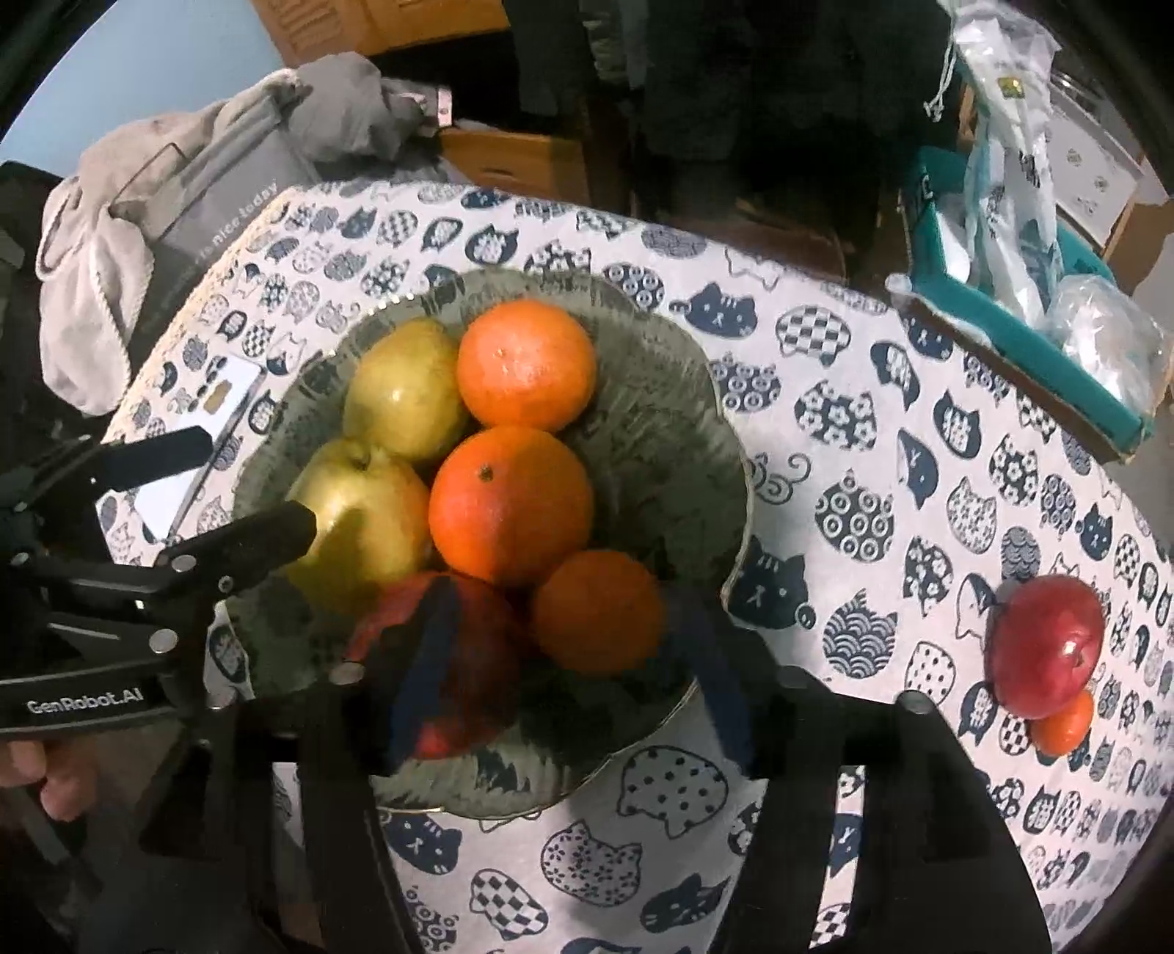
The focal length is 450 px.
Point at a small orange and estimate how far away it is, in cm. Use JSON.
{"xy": [523, 359], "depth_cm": 17.6}
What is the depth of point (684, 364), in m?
0.17
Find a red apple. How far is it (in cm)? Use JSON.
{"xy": [478, 697], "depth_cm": 12.4}
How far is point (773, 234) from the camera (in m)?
0.54
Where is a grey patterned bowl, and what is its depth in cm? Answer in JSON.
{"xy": [662, 455], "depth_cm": 20.1}
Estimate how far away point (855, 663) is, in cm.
14.8
